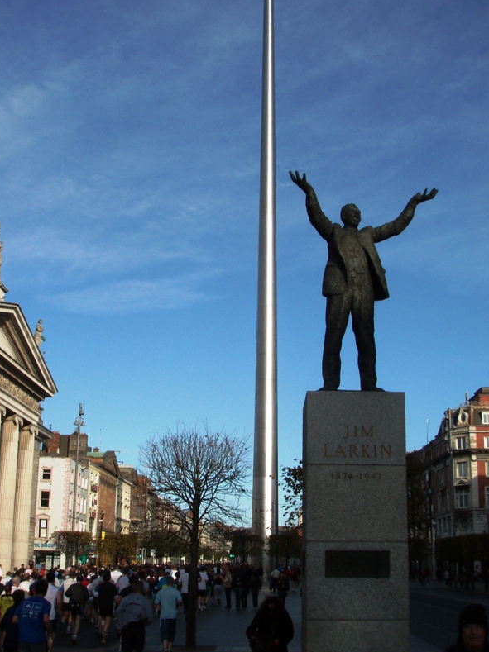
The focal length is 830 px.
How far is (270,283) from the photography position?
192 feet

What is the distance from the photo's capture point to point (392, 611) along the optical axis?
9.78 m

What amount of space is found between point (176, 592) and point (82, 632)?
10559 mm

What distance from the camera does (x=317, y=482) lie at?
10195mm

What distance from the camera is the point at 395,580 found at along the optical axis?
390 inches

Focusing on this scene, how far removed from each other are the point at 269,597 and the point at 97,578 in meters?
17.7

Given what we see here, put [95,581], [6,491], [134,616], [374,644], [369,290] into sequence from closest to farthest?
[374,644] → [369,290] → [134,616] → [95,581] → [6,491]

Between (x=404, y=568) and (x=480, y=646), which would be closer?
(x=480, y=646)

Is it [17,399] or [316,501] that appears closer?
[316,501]

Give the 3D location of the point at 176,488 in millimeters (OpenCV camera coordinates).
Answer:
(-3648, 8768, 44745)

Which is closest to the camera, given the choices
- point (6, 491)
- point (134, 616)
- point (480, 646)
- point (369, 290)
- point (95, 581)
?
point (480, 646)

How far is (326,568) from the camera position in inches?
392

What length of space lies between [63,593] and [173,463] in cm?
2237

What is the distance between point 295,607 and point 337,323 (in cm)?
2900

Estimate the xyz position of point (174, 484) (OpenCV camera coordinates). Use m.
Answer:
(-3.81, 8.62, 45.12)

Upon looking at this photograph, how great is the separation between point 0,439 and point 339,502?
49.1 meters

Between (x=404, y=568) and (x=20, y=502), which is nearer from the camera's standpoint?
(x=404, y=568)

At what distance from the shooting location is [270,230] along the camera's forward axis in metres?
59.2

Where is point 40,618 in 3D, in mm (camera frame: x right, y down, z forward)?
(-3048, 4370, 12371)

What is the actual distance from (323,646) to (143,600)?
6.15m

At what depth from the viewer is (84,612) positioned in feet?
111

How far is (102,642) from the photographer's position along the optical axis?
23.3 meters

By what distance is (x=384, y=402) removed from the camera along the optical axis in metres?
10.5
